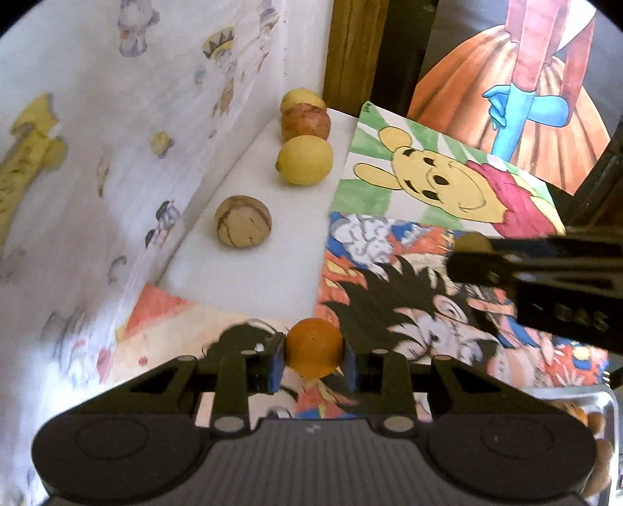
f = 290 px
* **true distance the walnut at pixel (243, 221) to the small orange fruit at pixel (314, 350):** 0.135 m
* **true distance the spot at (377, 372) to the spot at (325, 355):** 0.037 m
* **camera depth of the spot at (108, 147):** 0.100 m
* **camera-to-small orange fruit at pixel (314, 350) distance:** 0.133 m
* **the walnut at pixel (243, 221) observed depth:** 0.228 m
* **farther one between the spot at (545, 275) and the spot at (509, 309):** the spot at (509, 309)
